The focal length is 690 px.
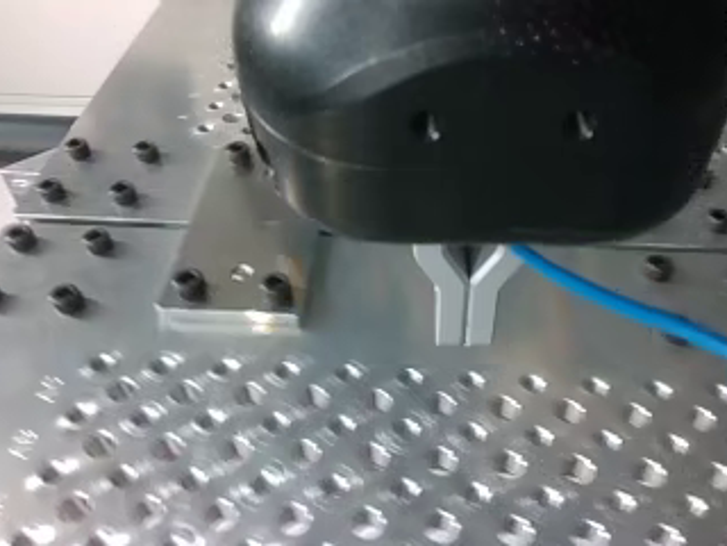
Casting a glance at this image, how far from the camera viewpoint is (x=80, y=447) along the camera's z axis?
0.681 feet

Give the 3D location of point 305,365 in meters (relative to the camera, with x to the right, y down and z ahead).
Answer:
(-0.019, 0.030, 0.227)

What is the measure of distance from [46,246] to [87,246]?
0.053ft

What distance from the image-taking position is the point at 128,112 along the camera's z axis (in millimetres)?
342

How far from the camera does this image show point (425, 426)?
208 millimetres

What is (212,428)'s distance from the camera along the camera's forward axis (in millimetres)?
211

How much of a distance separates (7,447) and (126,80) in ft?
0.710

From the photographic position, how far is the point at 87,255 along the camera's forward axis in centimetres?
26.9

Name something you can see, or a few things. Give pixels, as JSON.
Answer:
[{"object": "cable", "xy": [696, 335]}]

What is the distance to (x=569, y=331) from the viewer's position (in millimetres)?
234

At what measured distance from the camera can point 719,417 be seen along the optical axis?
0.206m

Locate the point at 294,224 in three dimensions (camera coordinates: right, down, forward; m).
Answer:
(-0.027, -0.019, 0.273)

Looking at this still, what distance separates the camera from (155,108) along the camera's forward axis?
34.5 cm

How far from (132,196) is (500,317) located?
15.8cm

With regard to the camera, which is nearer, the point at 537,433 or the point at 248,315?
the point at 537,433

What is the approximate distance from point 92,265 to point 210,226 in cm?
4.4

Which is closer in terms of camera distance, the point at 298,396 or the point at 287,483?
the point at 287,483

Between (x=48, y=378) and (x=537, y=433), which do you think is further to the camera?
(x=48, y=378)
